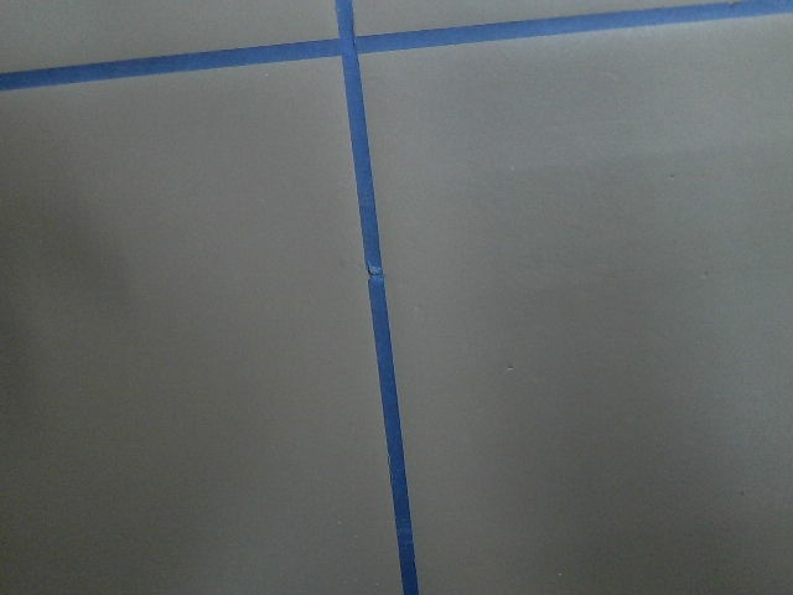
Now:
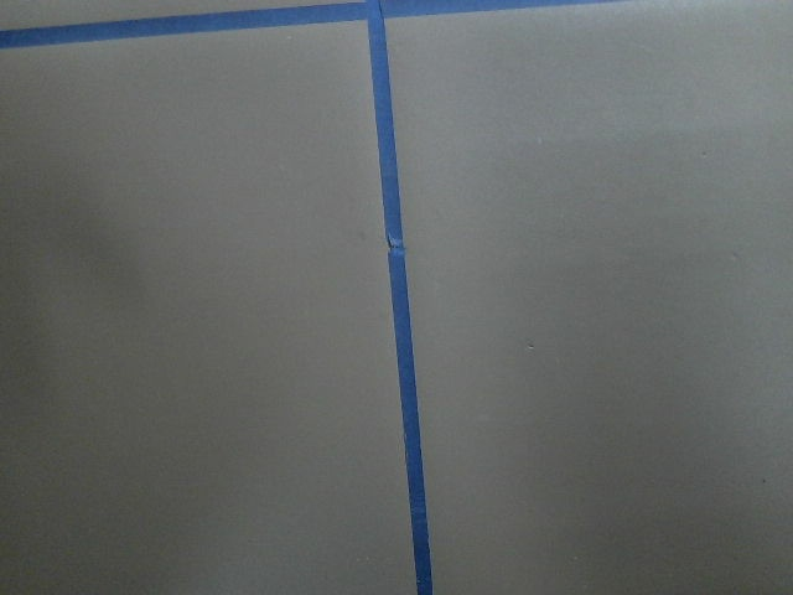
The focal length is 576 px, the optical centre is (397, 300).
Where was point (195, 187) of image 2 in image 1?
[177, 222]
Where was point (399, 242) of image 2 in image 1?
[379, 269]
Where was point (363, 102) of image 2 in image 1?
[340, 135]
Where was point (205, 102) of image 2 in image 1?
[185, 139]
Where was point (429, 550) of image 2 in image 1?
[416, 571]
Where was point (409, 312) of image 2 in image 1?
[390, 338]
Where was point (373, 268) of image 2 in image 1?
[354, 295]
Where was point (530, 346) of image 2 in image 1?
[510, 367]
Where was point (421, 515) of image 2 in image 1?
[408, 536]
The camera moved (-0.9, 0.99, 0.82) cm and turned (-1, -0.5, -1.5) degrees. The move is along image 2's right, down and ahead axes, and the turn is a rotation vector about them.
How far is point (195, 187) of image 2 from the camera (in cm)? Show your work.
In image 1: (177, 222)
Lens distortion: small
Without the rotation = (177, 222) rotated by (1, 0.5, 1.5) degrees = (184, 206)
Parallax in y = 206 - 187 = 19 px
Pixels from centre = 206 - 300 = -94 px
Depth = (focal length * move down - pixels from centre * move ahead) / parallax = (576 * 0.99 - (-94) * 0.82) / 19 = (570.24 - (-77.08)) / 19 = 647.32 / 19 = 34.1 cm
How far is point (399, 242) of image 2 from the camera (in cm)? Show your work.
In image 1: (379, 269)
Lens distortion: small
Without the rotation = (379, 269) rotated by (1, 0.5, 1.5) degrees = (385, 259)
Parallax in y = 259 - 242 = 17 px
Pixels from centre = 259 - 300 = -41 px
Depth = (focal length * move down - pixels from centre * move ahead) / parallax = (576 * 0.99 - (-41) * 0.82) / 17 = (570.24 - (-33.62)) / 17 = 603.86 / 17 = 35.5 cm
